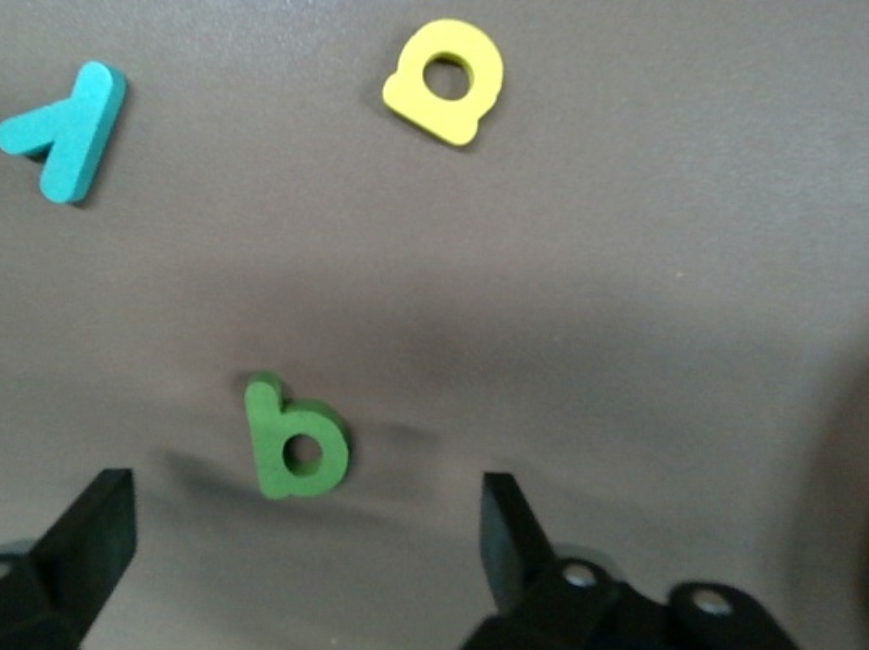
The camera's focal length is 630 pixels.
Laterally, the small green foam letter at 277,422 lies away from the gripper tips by 0.4 inches to the left.
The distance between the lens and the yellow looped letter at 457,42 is 5.7 inches.
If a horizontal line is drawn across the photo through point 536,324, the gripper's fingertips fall below it.
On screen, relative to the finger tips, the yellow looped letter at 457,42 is higher.
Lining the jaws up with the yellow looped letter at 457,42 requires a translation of 1.3 inches to the right and 4.4 inches up.
